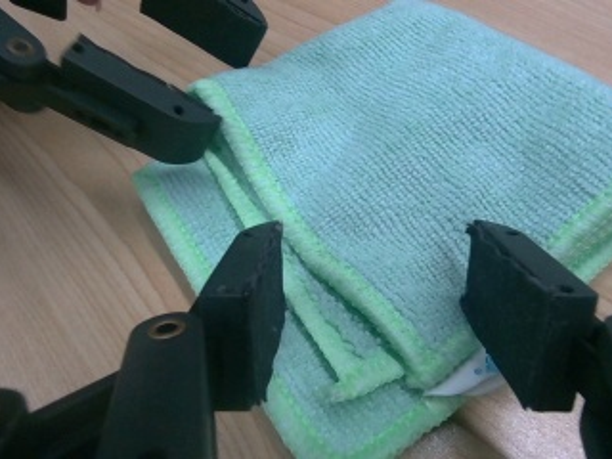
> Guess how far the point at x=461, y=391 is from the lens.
About 0.086 m.
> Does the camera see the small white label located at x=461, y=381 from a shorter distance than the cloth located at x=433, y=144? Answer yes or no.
Yes
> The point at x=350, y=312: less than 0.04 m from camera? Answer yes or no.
No
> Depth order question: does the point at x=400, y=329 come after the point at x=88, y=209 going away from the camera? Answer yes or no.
No
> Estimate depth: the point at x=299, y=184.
About 0.114 m.
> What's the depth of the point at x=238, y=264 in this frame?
Depth: 0.077 m.
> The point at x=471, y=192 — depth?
The point at x=471, y=192 sits about 0.098 m away.
